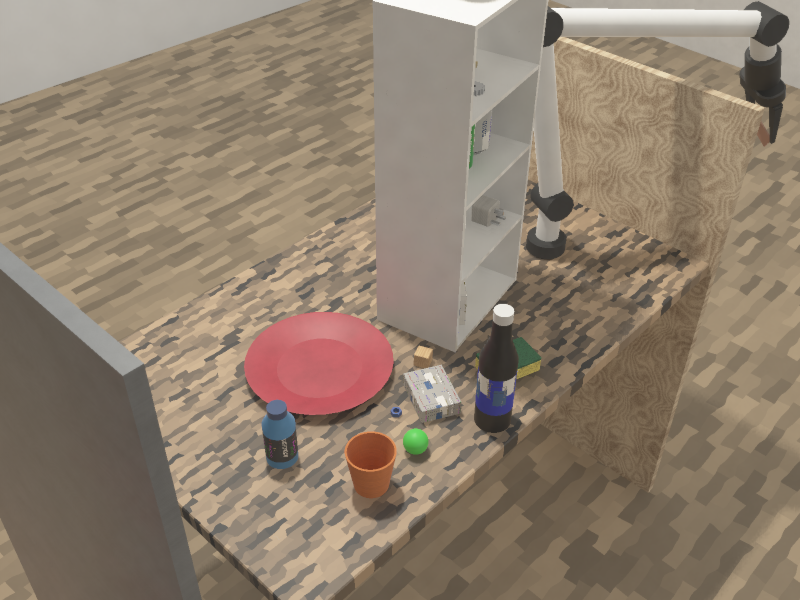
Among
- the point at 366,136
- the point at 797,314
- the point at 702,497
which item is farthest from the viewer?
the point at 366,136

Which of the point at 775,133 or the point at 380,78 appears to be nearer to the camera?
the point at 380,78

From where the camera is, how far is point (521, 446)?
7.640 feet

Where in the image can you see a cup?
(370,457)

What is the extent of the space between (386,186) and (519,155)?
24.1 centimetres

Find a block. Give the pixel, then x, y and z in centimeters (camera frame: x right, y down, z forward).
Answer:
[423, 357], at (4.0, 9.8, 151.9)

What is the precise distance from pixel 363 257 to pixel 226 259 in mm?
1268

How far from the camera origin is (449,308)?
1512 mm

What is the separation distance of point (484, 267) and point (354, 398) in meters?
0.43

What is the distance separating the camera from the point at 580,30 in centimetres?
147.8

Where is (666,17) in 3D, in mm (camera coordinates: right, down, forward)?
(454, -481, 1517)

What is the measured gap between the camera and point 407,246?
1.48 m

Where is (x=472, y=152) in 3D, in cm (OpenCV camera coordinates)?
(11.7, -23.9, 144.4)

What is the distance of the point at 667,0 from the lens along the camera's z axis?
165.30 inches

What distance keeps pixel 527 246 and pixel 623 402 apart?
561 millimetres

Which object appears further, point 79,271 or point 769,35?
point 79,271

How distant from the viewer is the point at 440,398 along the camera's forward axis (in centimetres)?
144.1

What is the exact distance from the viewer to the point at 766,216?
315.4cm

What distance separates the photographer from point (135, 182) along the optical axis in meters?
3.30
